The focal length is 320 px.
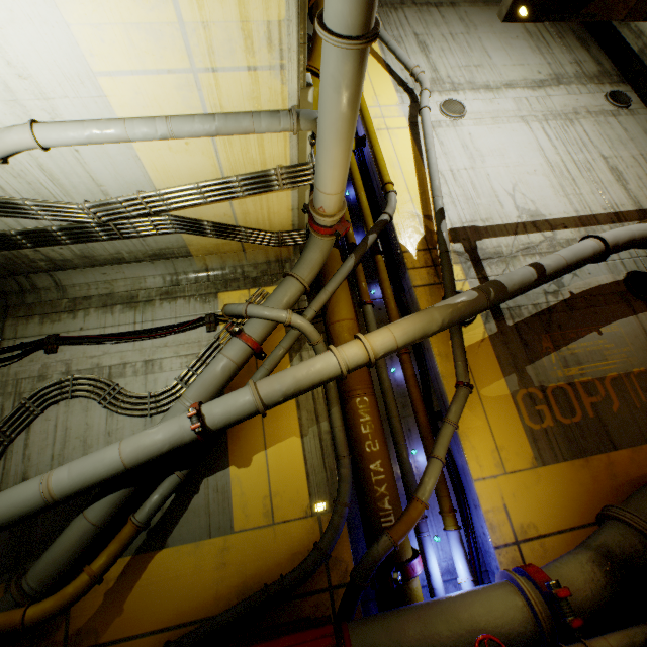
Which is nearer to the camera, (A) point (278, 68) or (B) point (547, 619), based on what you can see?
(A) point (278, 68)

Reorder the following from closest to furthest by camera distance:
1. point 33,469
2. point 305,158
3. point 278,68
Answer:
point 278,68 < point 305,158 < point 33,469

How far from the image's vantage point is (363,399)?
606cm

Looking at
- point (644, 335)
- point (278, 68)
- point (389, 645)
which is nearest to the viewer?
point (278, 68)

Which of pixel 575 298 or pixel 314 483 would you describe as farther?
pixel 575 298

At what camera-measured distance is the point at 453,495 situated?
20.4 ft

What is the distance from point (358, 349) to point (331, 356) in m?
0.48

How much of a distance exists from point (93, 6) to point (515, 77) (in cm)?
1227

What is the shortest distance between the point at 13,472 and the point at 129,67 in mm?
6464

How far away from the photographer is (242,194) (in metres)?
5.25

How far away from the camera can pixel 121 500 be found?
4.86 m

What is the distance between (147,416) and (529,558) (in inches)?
281

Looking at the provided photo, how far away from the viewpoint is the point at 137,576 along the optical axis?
5.07 metres

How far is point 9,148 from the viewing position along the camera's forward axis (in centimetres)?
379

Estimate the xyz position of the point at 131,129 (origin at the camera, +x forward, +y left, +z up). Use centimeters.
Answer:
(388, 229, 232)

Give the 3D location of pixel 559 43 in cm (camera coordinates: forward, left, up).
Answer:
(1137, -829, 982)

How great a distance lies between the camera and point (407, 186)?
8.44 metres

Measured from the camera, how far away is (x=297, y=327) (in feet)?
19.8

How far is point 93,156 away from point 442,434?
272 inches

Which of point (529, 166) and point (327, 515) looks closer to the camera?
point (327, 515)

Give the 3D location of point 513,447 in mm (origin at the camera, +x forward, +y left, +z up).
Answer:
(6191, -3628, -2370)

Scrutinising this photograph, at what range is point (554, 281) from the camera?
7660 mm

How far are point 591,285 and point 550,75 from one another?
7.92 meters
